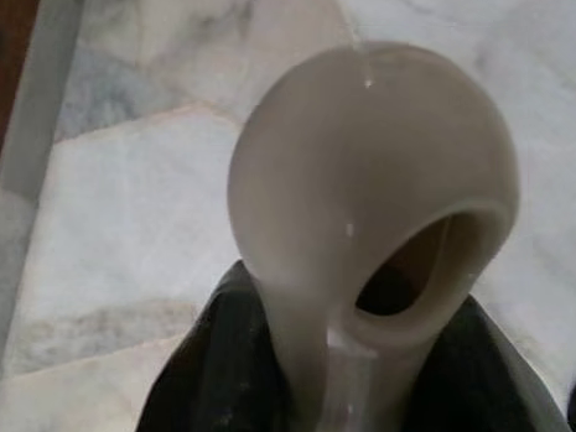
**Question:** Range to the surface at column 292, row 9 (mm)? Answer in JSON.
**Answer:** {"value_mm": 728}

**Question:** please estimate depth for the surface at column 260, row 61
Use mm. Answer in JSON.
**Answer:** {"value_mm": 718}

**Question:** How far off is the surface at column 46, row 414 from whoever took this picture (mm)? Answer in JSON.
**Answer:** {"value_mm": 660}

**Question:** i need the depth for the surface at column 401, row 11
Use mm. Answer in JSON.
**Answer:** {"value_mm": 712}

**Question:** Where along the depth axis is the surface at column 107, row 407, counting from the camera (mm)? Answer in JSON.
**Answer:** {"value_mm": 654}

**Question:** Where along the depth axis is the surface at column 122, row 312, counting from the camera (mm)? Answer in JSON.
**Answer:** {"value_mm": 673}

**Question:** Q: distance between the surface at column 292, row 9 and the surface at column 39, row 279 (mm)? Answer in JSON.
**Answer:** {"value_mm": 518}

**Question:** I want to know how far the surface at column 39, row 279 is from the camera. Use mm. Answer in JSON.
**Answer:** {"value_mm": 692}

